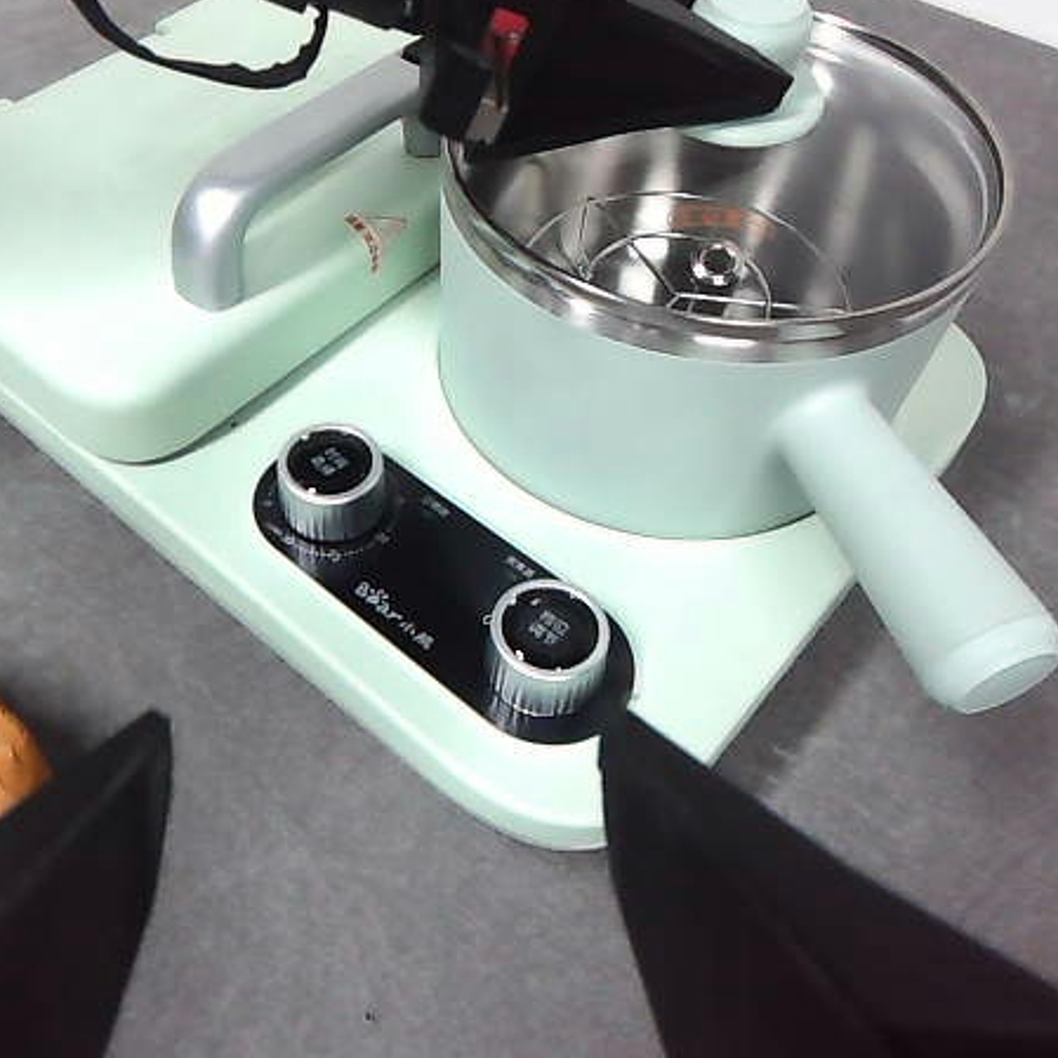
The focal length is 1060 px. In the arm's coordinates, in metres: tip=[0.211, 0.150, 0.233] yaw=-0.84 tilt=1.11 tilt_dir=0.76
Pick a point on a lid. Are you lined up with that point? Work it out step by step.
Lid: pixel (689, 267)
Spot straight below the gripper: below the picture
Error right in the picture ≈ 0.096 m
Error up in the picture ≈ 0.233 m
Picture right, in the arm's axes = (cos(yaw), sin(yaw)) = (cos(-0.84), sin(-0.84)) = (0.667, -0.745)
Picture up, in the arm's axes = (-sin(yaw), cos(yaw)) = (0.745, 0.667)
Move = error right × picture right + error up × picture up = 0.096 × (0.667, -0.745) + 0.233 × (0.745, 0.667) = (0.238, 0.084) m
Target = tip + move = (0.211, 0.150) + (0.238, 0.084) = (0.449, 0.234) m
Length of the move = √(0.238² + 0.084²) = 0.252 m
Lined up (within 0.02 m)? 0.252 ≥ 0.02, so no
